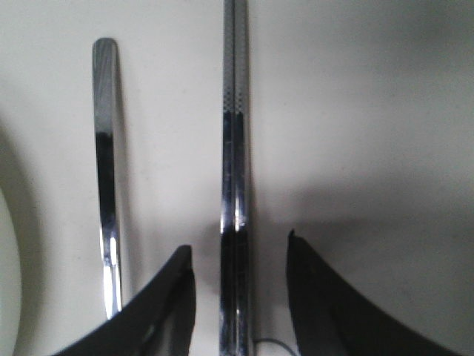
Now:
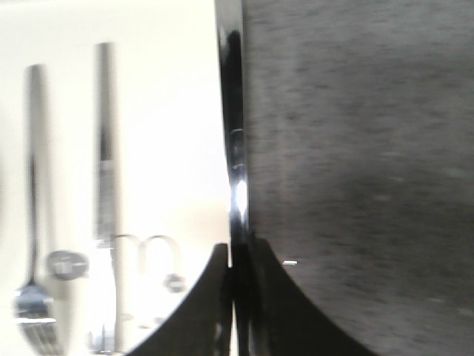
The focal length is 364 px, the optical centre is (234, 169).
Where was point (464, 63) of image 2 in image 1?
out of view
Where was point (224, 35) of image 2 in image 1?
out of view
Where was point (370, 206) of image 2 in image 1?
out of view
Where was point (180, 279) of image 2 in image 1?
out of view
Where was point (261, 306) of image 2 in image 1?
on the gripper
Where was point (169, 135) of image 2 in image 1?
[355, 169]
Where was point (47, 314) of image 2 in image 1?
out of view
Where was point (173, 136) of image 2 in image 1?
[364, 172]
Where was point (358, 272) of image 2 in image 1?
out of view
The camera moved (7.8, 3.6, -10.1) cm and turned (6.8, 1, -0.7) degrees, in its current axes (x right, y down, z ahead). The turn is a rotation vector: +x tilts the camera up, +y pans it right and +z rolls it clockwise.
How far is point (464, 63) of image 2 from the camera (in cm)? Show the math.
Same point in image 1: out of view, so can't triangulate
Depth ≈ 19.2 cm
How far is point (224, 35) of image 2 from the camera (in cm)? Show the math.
Same point in image 1: out of view, so can't triangulate
Depth ≈ 21.8 cm
